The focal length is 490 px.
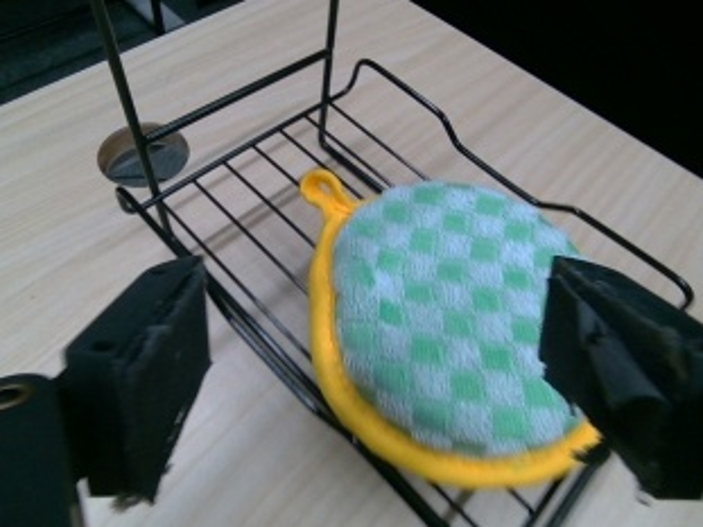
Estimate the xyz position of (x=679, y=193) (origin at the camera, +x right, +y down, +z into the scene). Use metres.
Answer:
(0.201, -0.043, 0.306)

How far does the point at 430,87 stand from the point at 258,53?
119 millimetres

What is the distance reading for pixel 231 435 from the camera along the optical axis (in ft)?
0.647

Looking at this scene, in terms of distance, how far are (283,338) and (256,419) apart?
38mm

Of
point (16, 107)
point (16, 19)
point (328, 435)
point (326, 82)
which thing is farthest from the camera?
point (16, 19)

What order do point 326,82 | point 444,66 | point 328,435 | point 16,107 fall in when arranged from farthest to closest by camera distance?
1. point 444,66
2. point 16,107
3. point 326,82
4. point 328,435

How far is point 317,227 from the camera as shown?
0.257 m

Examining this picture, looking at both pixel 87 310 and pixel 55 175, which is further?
pixel 55 175

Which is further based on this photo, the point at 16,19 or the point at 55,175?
the point at 16,19

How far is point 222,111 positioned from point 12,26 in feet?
4.498

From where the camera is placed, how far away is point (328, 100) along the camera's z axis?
0.262 meters

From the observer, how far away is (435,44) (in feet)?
1.178

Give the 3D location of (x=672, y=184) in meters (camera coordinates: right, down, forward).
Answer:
(0.200, -0.049, 0.310)

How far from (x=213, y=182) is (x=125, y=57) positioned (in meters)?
0.125

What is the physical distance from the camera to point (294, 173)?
0.906 ft

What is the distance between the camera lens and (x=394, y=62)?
342 mm

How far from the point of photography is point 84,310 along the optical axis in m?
0.217

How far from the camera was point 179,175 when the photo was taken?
0.267 m

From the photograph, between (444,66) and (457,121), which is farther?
(444,66)

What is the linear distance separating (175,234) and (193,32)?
170 mm

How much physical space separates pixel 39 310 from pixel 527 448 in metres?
0.208

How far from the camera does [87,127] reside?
276 mm

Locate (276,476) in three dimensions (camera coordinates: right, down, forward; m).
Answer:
(-0.029, 0.084, 0.192)
